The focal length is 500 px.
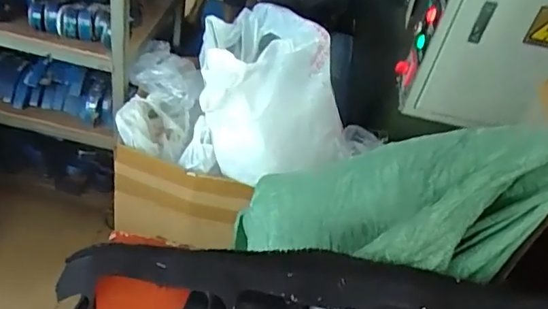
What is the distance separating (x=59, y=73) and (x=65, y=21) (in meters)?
0.234

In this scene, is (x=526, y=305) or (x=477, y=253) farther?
(x=477, y=253)

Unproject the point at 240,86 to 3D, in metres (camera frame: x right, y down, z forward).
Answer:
(-0.071, -0.143, 1.051)

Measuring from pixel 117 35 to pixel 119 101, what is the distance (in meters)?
0.202

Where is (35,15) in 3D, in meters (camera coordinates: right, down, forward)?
(-0.577, -0.335, 1.206)

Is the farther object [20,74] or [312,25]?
[20,74]

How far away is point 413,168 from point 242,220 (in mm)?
385

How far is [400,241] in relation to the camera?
56.2cm

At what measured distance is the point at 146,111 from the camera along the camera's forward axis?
4.357 feet

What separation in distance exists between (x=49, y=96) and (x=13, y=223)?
17.98 inches

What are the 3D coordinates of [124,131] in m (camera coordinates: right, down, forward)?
(-0.367, -0.056, 1.217)

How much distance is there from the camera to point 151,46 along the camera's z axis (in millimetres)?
1321

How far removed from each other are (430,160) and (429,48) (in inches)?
19.71

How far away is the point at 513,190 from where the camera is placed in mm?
573

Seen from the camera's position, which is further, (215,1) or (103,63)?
(215,1)

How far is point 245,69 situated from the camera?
3.526ft

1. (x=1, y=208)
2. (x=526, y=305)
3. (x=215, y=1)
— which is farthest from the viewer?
(x=215, y=1)

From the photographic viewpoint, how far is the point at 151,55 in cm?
129.9

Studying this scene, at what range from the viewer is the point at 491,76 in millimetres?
1000

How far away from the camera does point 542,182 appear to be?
54.7 centimetres

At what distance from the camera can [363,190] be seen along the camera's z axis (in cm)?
69.0

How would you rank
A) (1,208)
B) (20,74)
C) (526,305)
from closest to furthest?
(526,305) < (20,74) < (1,208)

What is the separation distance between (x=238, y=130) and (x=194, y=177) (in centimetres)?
19.9
